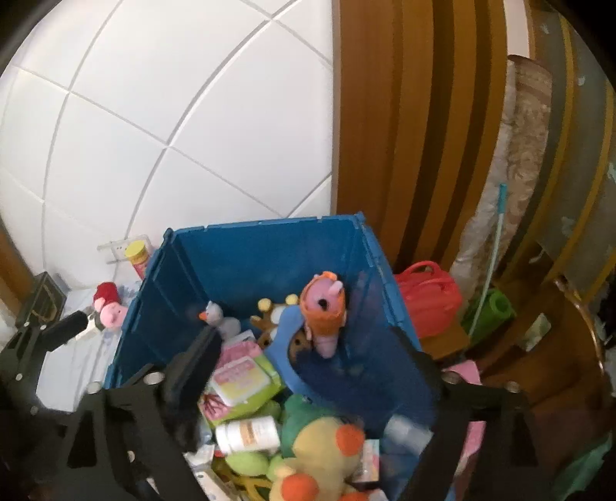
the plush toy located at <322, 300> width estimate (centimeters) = 8.2
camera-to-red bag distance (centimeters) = 64.3
